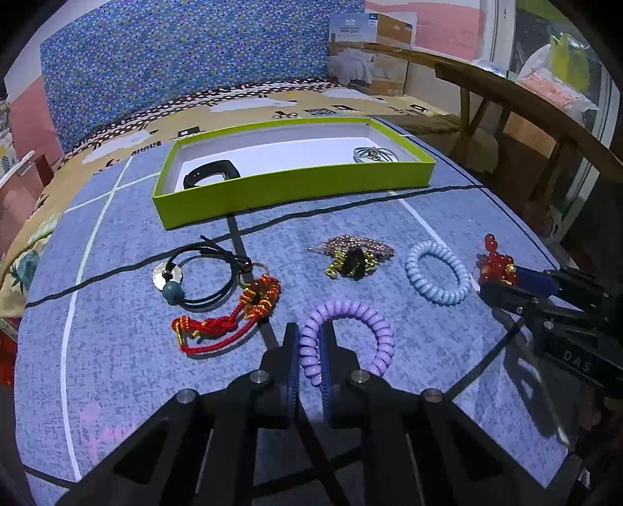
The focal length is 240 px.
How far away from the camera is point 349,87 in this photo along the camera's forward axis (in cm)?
107.7

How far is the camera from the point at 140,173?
257 mm

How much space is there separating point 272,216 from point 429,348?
14.9 cm

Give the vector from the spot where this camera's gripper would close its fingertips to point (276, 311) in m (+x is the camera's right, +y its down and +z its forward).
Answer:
(-0.018, -0.010, 0.004)

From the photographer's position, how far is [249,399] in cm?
6.5

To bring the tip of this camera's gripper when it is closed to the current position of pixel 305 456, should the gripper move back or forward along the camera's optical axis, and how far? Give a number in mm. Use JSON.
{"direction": "back", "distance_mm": 47}

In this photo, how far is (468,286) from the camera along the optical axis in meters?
0.14

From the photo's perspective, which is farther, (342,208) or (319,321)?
(342,208)

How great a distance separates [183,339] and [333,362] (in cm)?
8.6

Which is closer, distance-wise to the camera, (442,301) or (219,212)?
(442,301)

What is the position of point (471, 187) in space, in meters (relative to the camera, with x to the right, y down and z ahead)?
(0.218, -0.107, 0.253)

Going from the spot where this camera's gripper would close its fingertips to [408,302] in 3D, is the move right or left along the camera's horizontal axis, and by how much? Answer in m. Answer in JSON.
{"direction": "right", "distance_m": 0.064}

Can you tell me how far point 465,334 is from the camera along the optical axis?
0.12 metres

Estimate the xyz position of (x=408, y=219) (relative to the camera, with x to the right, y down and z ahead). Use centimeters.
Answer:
(8.9, -4.3, 19.6)

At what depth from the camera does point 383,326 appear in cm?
12.7

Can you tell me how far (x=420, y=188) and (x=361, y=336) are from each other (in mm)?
191

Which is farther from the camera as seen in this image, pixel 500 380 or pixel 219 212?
pixel 219 212

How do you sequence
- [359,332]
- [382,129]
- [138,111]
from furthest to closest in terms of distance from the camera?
[138,111], [382,129], [359,332]

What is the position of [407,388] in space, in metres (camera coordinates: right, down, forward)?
(0.052, 0.063, 0.106)

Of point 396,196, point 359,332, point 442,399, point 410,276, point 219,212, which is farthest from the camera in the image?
point 396,196

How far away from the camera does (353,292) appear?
146mm

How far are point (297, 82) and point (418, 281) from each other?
1460mm

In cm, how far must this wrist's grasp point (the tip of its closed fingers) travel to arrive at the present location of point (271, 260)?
5.5

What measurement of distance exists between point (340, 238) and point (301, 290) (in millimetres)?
52

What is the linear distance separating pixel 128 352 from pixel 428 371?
0.18m

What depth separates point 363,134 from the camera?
1.039 feet

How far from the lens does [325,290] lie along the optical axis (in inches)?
5.75
